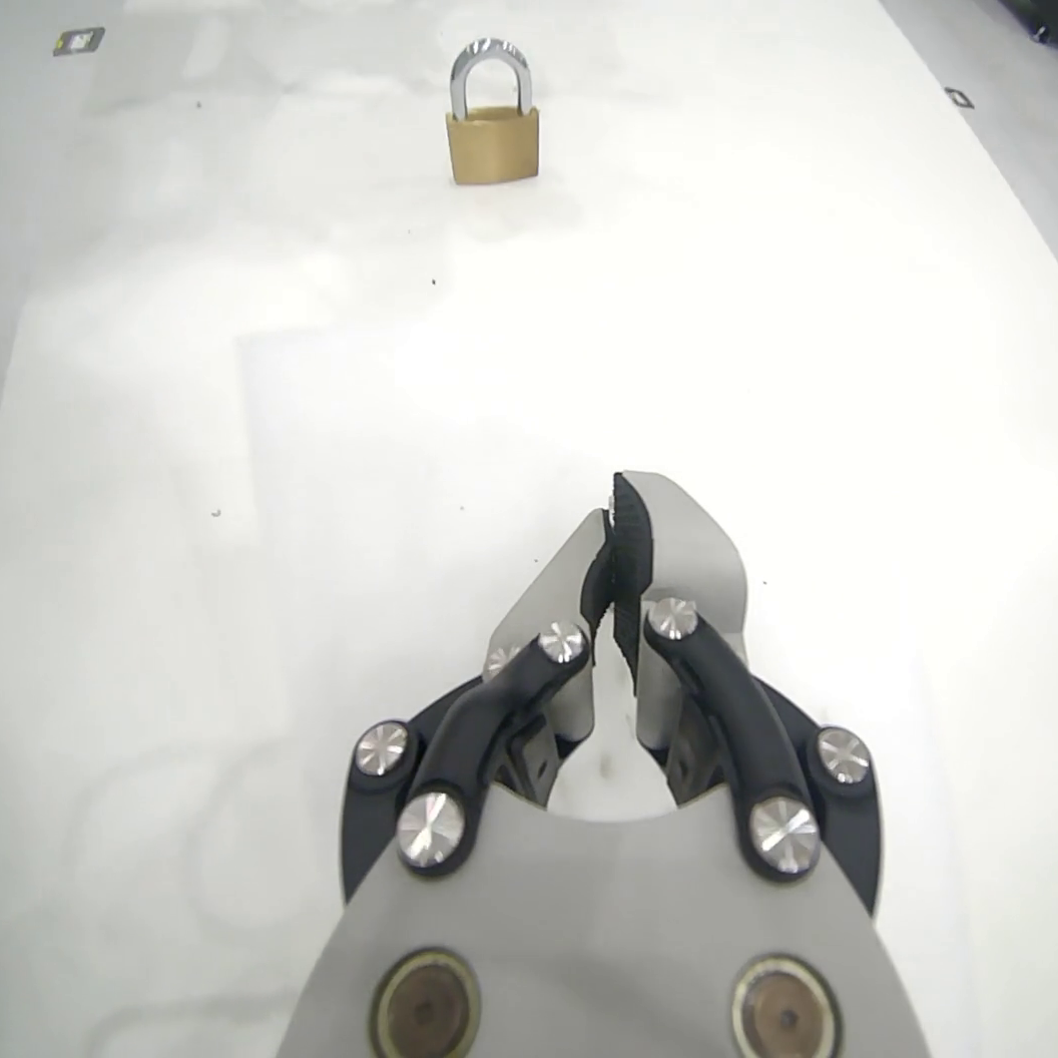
What does the padlock measure across? In centimeters, please. A rough figure will do.

4

Estimate depth: the padlock. In centimeters, please. A rough figure will do.

23

